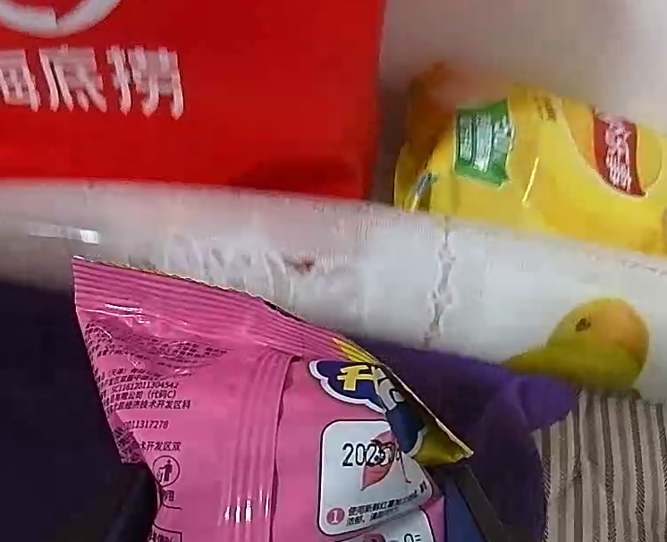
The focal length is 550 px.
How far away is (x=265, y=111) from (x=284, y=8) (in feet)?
0.133

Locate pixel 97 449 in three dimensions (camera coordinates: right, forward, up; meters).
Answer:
(-0.086, 0.178, -0.063)

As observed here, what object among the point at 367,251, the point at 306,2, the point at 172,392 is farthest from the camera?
the point at 367,251

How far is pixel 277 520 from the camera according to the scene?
0.085 meters

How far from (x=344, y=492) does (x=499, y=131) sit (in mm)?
188

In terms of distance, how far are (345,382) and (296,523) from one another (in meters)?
0.028

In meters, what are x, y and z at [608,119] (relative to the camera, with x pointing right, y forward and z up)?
(0.138, 0.246, 0.079)

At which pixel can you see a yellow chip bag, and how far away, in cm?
[553,165], 22.7 cm

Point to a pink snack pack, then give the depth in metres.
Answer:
[285, 486], 0.087 metres

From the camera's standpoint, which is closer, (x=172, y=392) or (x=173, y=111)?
(x=172, y=392)

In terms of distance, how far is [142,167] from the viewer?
20.8 cm

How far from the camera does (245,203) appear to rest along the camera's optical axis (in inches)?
7.01

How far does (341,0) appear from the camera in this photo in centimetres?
15.0

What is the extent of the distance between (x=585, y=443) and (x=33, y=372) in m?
0.225

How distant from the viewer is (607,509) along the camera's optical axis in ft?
0.604

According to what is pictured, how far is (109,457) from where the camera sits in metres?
0.177

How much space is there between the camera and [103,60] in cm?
17.1

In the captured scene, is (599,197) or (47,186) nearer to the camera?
(47,186)

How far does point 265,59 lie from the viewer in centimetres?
16.8
